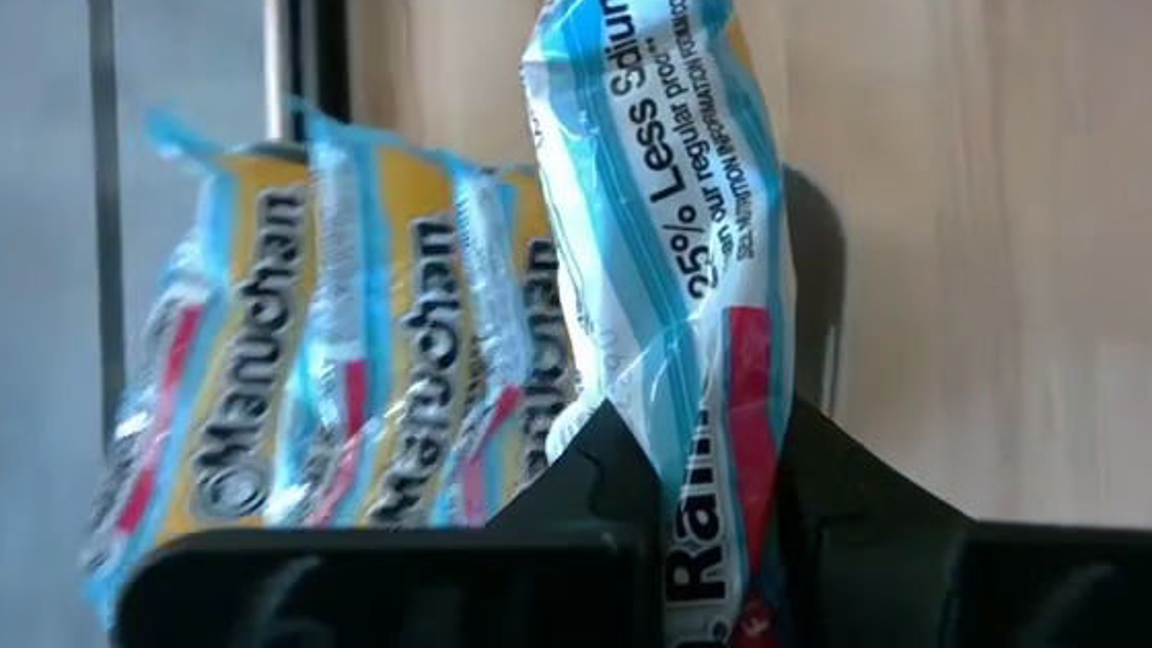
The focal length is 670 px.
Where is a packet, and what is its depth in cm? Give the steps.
Position in the image: (659, 157)
Endpoints: (562, 290), (791, 261)
Size in the image = √((791 - 562)² + (290 - 261)²) = 231 px
Physical size ≈ 2.8 cm
Depth = focal length · physical size / size in the image = 670 · 2.8 / 231 = 8.1 cm
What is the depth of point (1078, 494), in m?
0.21
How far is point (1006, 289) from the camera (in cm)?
21.2
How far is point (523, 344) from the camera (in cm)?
17.9
